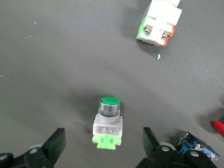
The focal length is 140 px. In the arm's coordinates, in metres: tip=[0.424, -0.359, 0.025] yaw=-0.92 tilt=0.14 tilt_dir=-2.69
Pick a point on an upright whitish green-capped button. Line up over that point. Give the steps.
Upright whitish green-capped button: pixel (108, 120)
Going straight down, the gripper lands at: (104, 134)
Offset right in the picture ≈ 0.006 m
Offset up in the picture ≈ 0.017 m
Picture right, in the arm's axes = (cos(yaw), sin(yaw)) = (cos(-0.92), sin(-0.92)) = (0.606, -0.796)
Picture up, in the arm's axes = (-sin(yaw), cos(yaw)) = (0.796, 0.606)
Move = offset right * picture right + offset up * picture up = 0.006 * (0.606, -0.796) + 0.017 * (0.796, 0.606) = (0.017, 0.006) m
Goal = tip + move = (0.424, -0.359) + (0.017, 0.006) = (0.441, -0.353) m
Distance to move = sqrt(0.017^2 + 0.006^2) = 0.018 m
Lined up before the move (within 0.02 m)? 0.018 < 0.02, so yes
